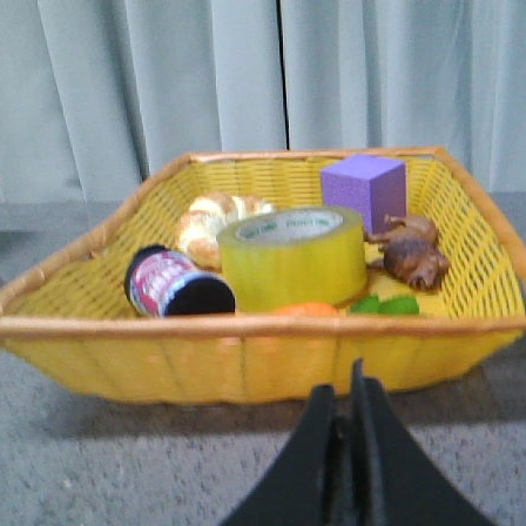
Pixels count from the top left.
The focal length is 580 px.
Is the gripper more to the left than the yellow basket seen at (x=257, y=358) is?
No
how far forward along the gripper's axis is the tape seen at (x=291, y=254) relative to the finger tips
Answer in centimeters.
27.3 centimeters
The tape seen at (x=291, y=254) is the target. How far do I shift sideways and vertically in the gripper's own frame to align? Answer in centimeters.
3.6 centimeters to the left / 5.8 centimeters down
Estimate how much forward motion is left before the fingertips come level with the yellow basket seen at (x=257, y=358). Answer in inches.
5.8 inches
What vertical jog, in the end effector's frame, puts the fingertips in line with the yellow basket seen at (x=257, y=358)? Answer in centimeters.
6.8 centimeters down
